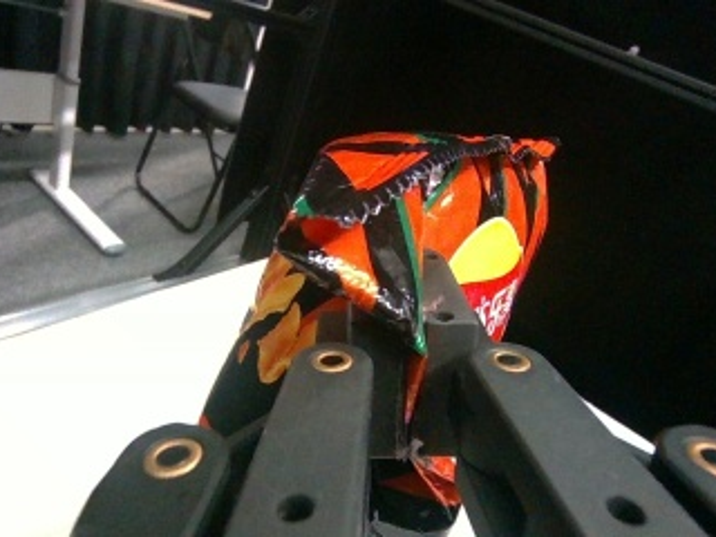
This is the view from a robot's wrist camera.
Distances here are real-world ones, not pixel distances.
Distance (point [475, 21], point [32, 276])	131 centimetres
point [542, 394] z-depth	7 centimetres
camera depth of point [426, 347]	8 centimetres
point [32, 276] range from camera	126 centimetres
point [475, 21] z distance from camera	119 centimetres
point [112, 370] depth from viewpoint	23 centimetres
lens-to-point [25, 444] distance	21 centimetres
